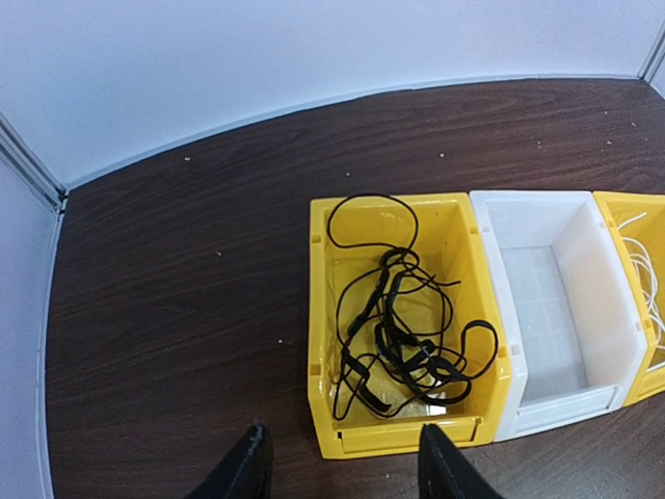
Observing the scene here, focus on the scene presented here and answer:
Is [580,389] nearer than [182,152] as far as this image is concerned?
Yes

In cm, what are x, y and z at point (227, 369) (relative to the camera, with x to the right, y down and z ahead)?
(-9.7, 9.2, 27.5)

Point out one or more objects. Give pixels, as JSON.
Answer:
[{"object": "black cables", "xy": [399, 332]}]

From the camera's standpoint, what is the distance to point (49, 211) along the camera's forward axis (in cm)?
39.6

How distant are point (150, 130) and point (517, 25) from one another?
1.844ft

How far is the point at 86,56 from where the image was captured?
0.289 meters

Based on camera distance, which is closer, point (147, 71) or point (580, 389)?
point (580, 389)

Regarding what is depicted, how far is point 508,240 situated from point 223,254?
27.3 cm

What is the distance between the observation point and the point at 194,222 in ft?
1.152

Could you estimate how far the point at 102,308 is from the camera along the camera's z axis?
1.010 feet

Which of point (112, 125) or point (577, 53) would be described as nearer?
point (112, 125)

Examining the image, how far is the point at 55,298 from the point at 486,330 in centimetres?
44.4

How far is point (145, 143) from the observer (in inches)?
16.73

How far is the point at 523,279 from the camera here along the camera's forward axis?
0.297m

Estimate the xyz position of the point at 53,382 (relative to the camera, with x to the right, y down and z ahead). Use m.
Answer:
(-0.306, 0.129, 0.269)

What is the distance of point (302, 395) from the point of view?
10.37 inches

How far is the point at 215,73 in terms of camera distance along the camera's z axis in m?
0.378

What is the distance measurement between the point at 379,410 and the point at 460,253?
13.3cm
